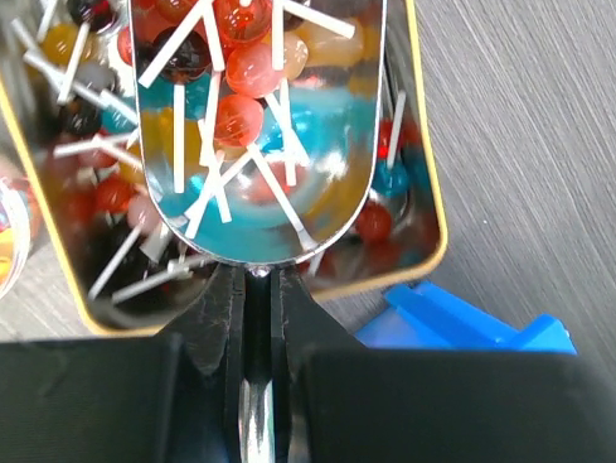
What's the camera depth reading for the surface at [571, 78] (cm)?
Approx. 34.6 cm.
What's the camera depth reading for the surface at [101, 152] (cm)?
Approx. 16.2 cm.
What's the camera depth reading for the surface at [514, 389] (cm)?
Approx. 3.4 cm.
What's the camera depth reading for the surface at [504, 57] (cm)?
Approx. 32.6 cm.
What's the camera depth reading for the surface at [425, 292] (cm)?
Approx. 31.7 cm.
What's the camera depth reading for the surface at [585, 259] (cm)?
Approx. 38.8 cm.
